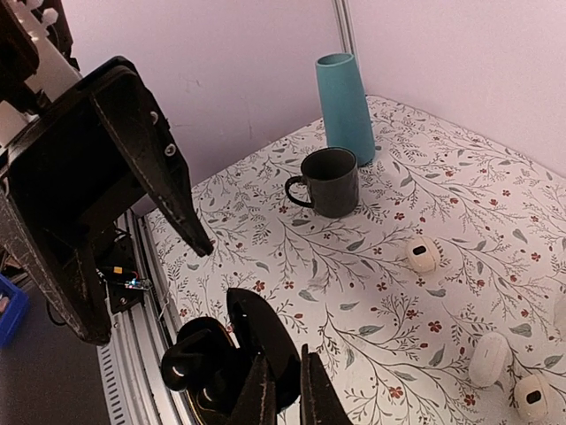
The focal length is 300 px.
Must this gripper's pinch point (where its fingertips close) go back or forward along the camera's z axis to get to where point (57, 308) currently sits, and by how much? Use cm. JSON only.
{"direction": "back", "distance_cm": 1.7}

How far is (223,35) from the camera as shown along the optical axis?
0.61m

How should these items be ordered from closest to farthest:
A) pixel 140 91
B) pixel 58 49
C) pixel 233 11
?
pixel 140 91 < pixel 58 49 < pixel 233 11

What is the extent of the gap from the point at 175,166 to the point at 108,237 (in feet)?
1.36

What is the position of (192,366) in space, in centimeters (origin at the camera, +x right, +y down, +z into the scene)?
(-3.0, 5.1, 8.7)

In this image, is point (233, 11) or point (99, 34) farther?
point (233, 11)

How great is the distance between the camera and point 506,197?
43.0cm

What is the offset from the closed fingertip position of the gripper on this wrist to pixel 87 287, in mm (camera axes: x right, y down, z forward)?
(-84, -20, 12)

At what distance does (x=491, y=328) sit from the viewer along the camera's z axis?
0.29m

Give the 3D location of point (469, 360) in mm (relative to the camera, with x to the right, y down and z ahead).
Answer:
(217, 176, 278)

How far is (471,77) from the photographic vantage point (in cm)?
51.4

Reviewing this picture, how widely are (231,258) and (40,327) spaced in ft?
1.55

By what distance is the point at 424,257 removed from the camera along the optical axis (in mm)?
376

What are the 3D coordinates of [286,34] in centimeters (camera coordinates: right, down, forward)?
(0.7, -45.3, 68.6)

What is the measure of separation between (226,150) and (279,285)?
45.4 centimetres

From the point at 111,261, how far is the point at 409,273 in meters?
0.50

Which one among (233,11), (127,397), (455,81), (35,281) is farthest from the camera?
(233,11)

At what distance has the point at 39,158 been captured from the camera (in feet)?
0.32

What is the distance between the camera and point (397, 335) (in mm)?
332

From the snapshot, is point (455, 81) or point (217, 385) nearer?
point (217, 385)

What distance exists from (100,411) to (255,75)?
0.77 m

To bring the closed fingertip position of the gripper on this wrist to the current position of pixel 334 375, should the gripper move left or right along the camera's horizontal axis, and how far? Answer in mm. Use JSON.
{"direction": "right", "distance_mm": 58}

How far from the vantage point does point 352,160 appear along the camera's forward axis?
470 mm

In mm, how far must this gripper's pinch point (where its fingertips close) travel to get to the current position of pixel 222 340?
25

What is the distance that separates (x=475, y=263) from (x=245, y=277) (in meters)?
0.35

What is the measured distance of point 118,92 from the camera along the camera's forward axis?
10.1 centimetres

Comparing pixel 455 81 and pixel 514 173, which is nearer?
pixel 514 173
